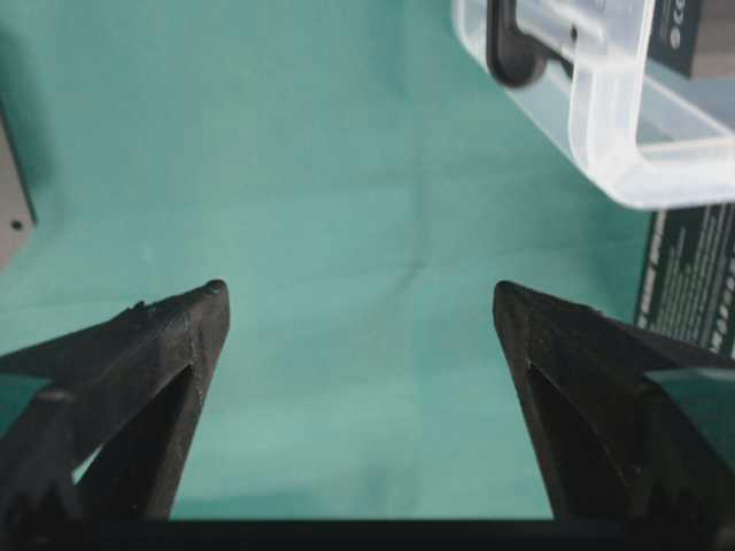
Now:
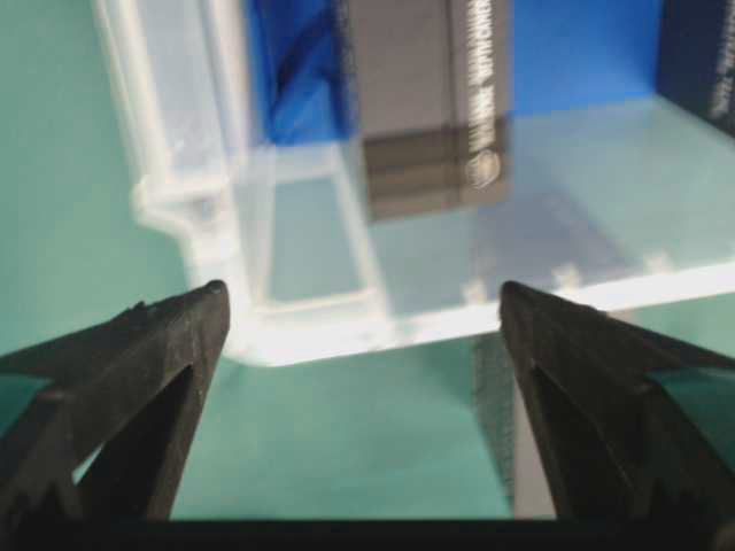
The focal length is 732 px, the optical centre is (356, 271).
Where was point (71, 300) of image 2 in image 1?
[252, 193]
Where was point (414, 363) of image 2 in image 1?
[583, 282]
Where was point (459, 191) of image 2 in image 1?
out of view
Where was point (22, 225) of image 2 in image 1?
[215, 105]
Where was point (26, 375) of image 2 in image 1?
on the gripper
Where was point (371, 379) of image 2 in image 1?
hidden
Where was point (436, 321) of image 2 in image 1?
out of view
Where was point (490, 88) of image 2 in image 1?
out of view
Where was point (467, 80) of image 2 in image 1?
out of view
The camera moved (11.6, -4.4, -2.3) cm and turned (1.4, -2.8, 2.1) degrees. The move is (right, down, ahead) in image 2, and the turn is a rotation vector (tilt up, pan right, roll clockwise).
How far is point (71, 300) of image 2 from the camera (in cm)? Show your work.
Same point in image 1: (252, 193)
Lens distortion: small
Without the rotation = (252, 193) rotated by (-1.4, 2.8, -2.1) degrees = (286, 215)
Shift in x = 286 − 71 = 215 px
Pixels from centre = 286 − 356 = -70 px
Depth = (focal length × move right − pixels from centre × move ahead) ÷ shift = (732 × 11.6 − (-70) × (-2.3)) ÷ 215 = (8491.2 − 161) ÷ 215 = 8330.2 ÷ 215 = 38.7 cm
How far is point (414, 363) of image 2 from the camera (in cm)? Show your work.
Same point in image 1: (583, 282)
Lens distortion: small
Without the rotation = (583, 282) rotated by (-1.4, 2.8, -2.1) degrees = (624, 291)
Shift in x = 624 − 414 = 210 px
Pixels from centre = 624 − 356 = 268 px
Depth = (focal length × move right − pixels from centre × move ahead) ÷ shift = (732 × 11.6 − 268 × (-2.3)) ÷ 210 = (8491.2 − (-616.4)) ÷ 210 = 9107.6 ÷ 210 = 43.4 cm
